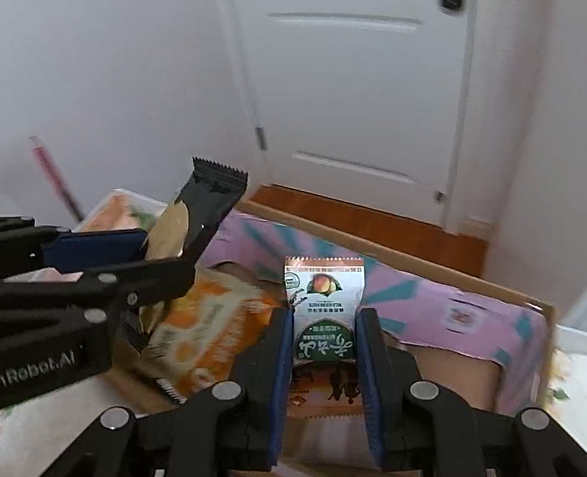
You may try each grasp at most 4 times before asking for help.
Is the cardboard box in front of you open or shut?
Open
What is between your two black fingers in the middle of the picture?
A small snack packet
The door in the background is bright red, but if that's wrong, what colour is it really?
White
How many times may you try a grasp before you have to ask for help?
I may try each grasp up to 4 times.
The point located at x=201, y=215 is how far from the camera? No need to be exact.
167 millimetres
